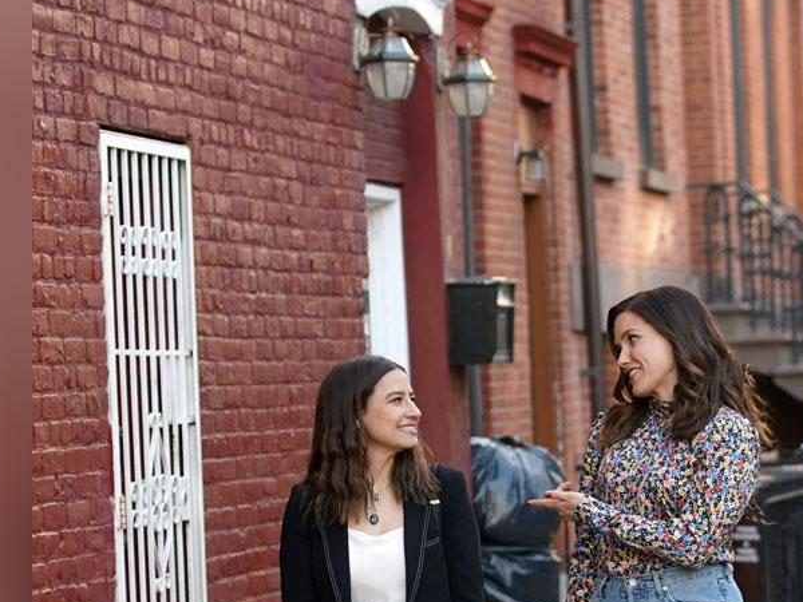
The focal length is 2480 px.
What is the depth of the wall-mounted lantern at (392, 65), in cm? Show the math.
Edges: (389, 27), (389, 102)
Actual size ≈ 32.3 cm
Size in the image = 102 − 27 = 75 px
Distance from the camera = focal length × actual size ÷ size in the image = 2480 × 32.3 ÷ 75 = 1068.1 cm
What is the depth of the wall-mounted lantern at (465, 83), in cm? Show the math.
Edges: (468, 47), (468, 119)
Actual size ≈ 36.3 cm
Size in the image = 119 − 47 = 72 px
Distance from the camera = focal length × actual size ÷ size in the image = 2480 × 36.3 ÷ 72 = 1250.3 cm
